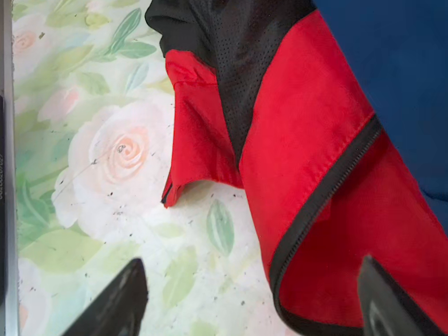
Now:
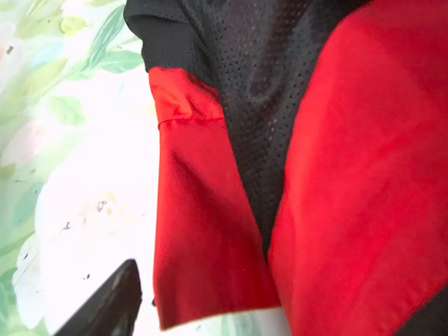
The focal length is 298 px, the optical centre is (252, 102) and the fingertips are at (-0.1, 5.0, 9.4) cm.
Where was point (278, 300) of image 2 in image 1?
[242, 185]
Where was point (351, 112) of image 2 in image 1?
[294, 79]
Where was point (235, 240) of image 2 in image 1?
[220, 152]
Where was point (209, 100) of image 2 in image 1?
[208, 72]
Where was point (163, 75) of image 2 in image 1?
[177, 54]
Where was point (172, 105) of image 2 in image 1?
[183, 73]
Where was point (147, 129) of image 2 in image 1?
[159, 98]
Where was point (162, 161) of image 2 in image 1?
[176, 105]
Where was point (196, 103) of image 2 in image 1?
[199, 73]
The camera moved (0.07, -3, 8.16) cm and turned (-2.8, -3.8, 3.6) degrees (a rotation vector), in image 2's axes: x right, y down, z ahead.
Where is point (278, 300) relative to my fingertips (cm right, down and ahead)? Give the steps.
Same point in image 1: (242, 185)
Lens distortion: small
Without the rotation = (242, 185) rotated by (2.8, 3.8, -3.6) degrees = (266, 169)
Shift in y = 169 - 300 = -131 px
Pixels from centre = 169 - 102 = 67 px
Depth = (focal length * move down - pixels from centre * move ahead) / shift = (298 * (-3) - 67 * 8.16) / (-131) = (-894 - 546.72) / (-131) = -1440.72 / (-131) = 11.0 cm
Right of the camera: about 1.0 cm
Down from the camera: about 6.8 cm
From the fingertips = (right, down, depth) - fingertips = (1.0, 6.8, 11.0) - (-0.1, 5.0, 9.4) = (1.1, 1.8, 1.6) cm
Is that point where the fingertips would close? no
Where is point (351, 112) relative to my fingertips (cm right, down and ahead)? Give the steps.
Same point in image 1: (294, 79)
Lens distortion: small, but non-square pixels can throw off triangulation
Estimated depth: about 8.1 cm
Right of the camera = (x - centre x) * depth / focal length = (351 - 252) * 8.1 / 298 = 2.7 cm
Down from the camera = (y - centre y) * depth / focal length = (112 - 102) * 8.1 / 298 = 0.3 cm
From the fingertips = (right, down, depth) - fingertips = (2.7, 0.3, 8.1) - (-0.1, 5.0, 9.4) = (2.8, -4.7, -1.3) cm
Is that point where the fingertips would close? no
